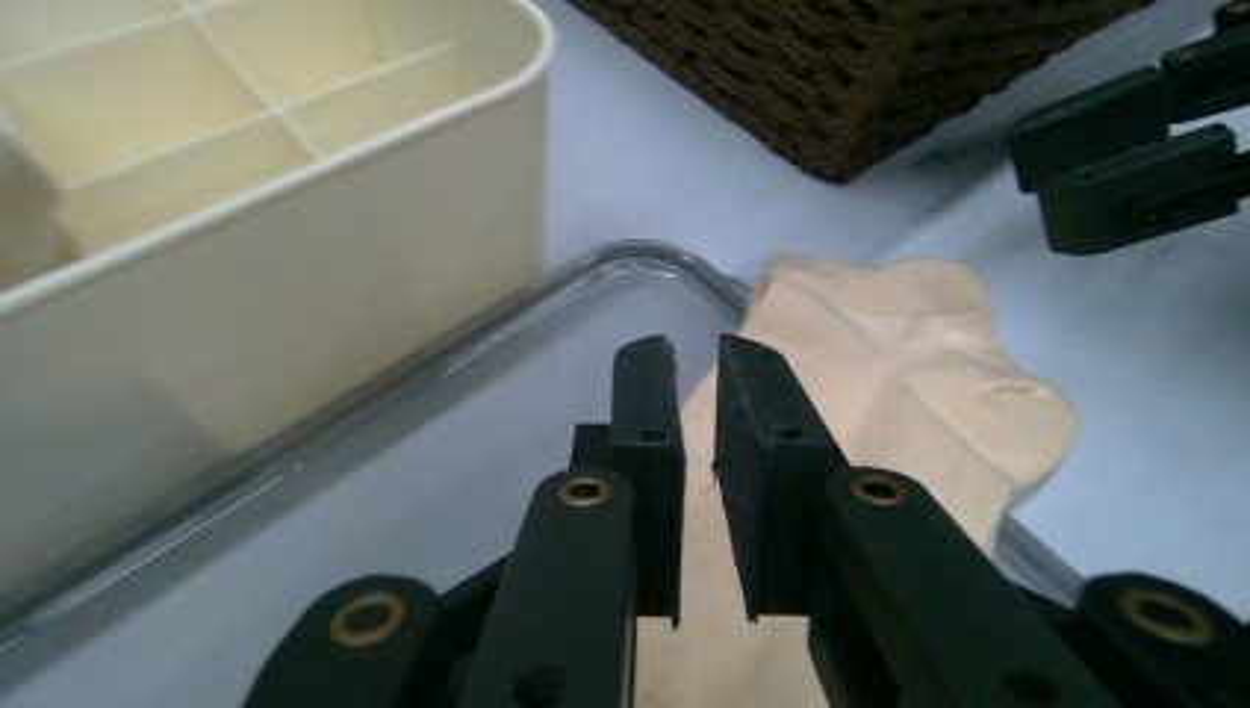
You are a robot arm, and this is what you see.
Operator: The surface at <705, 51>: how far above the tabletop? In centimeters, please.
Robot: approx. 2.0 cm
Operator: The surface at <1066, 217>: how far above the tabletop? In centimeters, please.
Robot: approx. 4.8 cm
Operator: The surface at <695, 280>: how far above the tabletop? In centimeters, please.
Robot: approx. 0.0 cm
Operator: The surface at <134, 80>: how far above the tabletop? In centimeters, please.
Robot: approx. 3.6 cm
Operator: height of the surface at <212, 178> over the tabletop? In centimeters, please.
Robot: approx. 3.8 cm
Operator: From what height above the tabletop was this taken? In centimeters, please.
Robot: approx. 16.1 cm
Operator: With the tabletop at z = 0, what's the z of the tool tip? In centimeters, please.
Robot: approx. 6.4 cm
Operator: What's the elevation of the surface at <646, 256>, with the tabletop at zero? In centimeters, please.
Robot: approx. 0.0 cm
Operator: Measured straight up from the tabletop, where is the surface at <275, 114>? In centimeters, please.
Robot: approx. 4.9 cm
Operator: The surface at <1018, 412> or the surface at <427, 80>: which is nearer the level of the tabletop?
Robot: the surface at <1018, 412>
